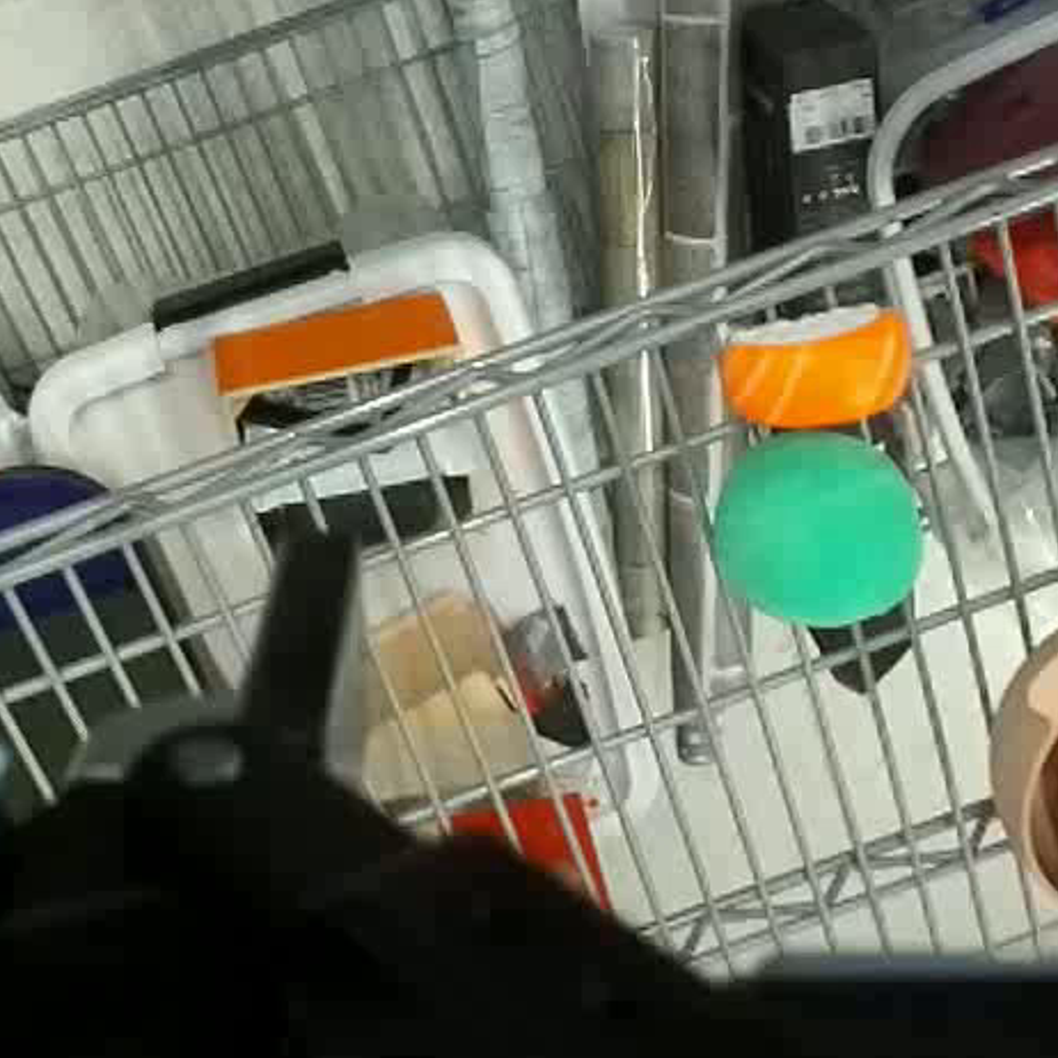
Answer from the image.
[request] The orange toy near (x=816, y=365), length end to end (millimetres)? Return JSON.
[reply] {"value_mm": 60}
[request] With the gripper opened to 20 millimeters, will the orange toy near (x=816, y=365) fit between the fingers? Return JSON.
[reply] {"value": false}
